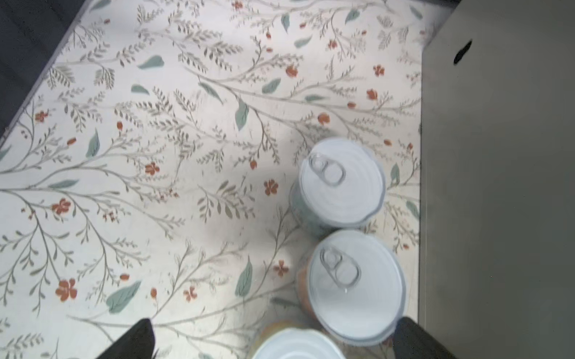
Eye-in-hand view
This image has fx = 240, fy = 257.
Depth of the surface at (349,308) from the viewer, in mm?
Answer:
175
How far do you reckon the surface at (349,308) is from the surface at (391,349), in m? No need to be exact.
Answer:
0.09
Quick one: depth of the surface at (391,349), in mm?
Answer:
223
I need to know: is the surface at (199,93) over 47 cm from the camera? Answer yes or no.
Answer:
No
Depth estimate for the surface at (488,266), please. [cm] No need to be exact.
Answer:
18
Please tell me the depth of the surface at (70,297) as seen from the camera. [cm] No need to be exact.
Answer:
20
